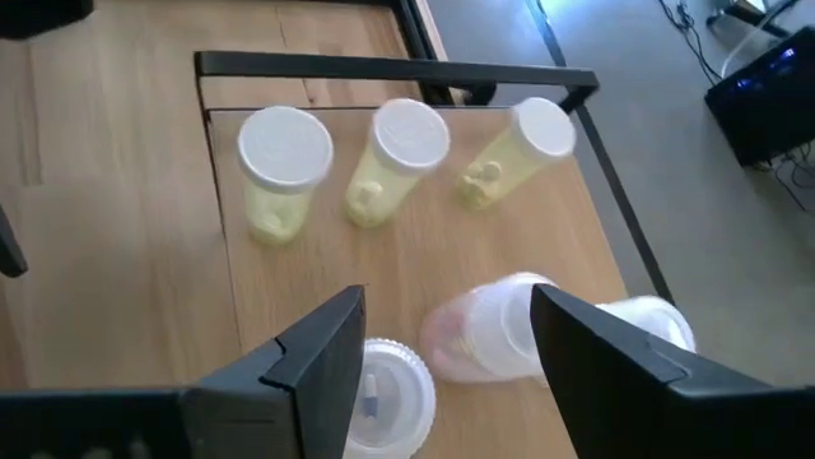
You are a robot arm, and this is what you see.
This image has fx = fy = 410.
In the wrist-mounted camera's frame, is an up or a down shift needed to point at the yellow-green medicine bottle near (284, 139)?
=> up
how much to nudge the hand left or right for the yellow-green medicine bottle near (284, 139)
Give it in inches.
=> left 1.9 in
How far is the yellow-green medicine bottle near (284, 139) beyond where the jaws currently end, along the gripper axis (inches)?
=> 1.1 in
